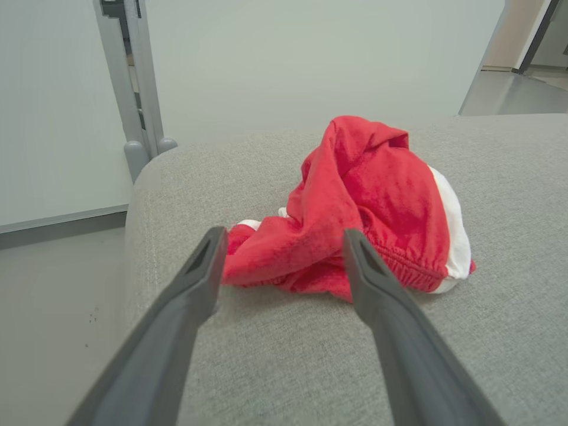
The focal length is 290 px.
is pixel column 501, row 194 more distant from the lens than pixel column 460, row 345 yes
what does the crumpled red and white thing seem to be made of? soft fabric
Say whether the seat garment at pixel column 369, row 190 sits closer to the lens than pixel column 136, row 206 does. yes
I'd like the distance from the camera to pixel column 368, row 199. The camera is 7.8 inches from pixel column 368, row 199.
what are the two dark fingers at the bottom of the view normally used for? they're used for gripping and picking things up.
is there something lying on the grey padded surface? yes, there is
